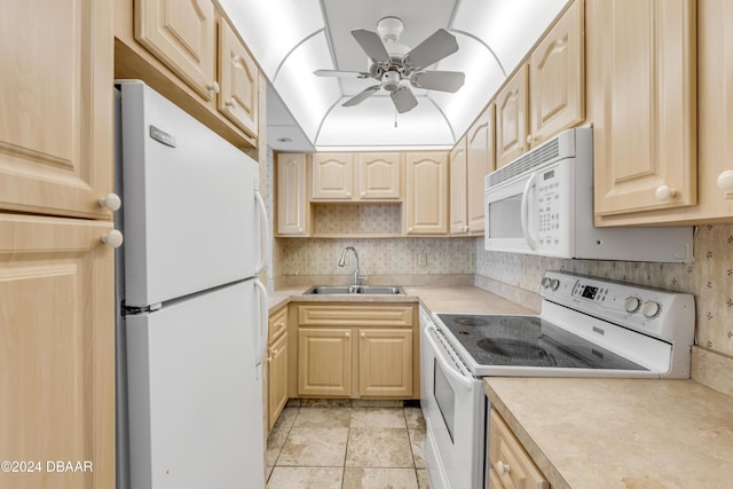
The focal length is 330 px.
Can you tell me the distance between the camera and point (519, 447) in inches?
31.6

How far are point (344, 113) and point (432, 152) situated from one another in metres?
0.87

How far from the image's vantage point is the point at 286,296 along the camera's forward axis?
8.54 feet

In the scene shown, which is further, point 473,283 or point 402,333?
point 473,283

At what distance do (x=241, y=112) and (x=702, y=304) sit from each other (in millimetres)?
1803

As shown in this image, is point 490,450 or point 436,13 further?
point 436,13

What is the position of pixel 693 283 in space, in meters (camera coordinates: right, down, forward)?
(1.04, 0.12, 1.05)

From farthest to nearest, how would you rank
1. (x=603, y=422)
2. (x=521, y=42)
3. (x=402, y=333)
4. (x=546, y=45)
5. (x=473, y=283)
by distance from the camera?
(x=473, y=283), (x=402, y=333), (x=521, y=42), (x=546, y=45), (x=603, y=422)

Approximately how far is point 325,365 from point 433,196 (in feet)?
5.66

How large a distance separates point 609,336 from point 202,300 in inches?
56.8

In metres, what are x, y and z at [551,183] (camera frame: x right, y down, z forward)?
(0.66, -0.22, 1.18)

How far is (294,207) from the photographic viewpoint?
9.97ft

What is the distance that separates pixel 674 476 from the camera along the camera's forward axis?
596 millimetres

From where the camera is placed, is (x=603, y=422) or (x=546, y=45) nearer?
(x=603, y=422)

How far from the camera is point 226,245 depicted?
44.6 inches

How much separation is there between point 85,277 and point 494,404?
104 centimetres

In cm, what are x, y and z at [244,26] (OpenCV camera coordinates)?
(-55, -98, 148)

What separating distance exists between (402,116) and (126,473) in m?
2.98

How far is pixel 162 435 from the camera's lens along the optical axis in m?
0.77

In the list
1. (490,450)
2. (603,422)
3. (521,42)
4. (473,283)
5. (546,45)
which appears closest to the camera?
(603,422)

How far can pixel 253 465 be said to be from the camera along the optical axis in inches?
53.2

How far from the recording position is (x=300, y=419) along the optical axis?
2.48m

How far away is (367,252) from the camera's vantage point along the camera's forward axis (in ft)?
11.0
